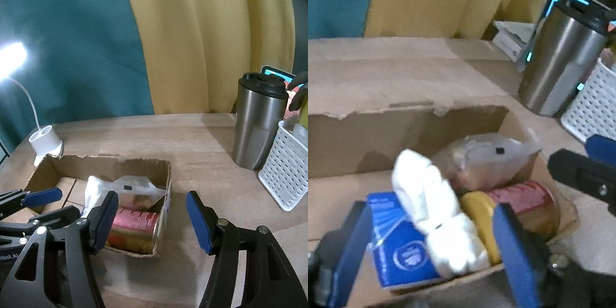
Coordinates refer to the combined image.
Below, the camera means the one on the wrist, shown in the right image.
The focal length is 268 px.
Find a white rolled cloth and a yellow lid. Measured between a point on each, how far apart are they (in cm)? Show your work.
White rolled cloth: at (436, 209), depth ≈ 16.2 cm
Yellow lid: at (480, 216), depth ≈ 17.0 cm
Offset across the image ≈ 3.1 cm
Depth offset = 17.0 − 16.2 = 0.8 cm
Straight-line distance = √(offset across the image² + depth offset²) = √(3.1² + 0.8²) = 3.2 cm
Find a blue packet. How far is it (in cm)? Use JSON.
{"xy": [397, 247], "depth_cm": 17.0}
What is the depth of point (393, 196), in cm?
19.5
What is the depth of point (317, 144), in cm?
18.1
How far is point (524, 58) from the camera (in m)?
0.43
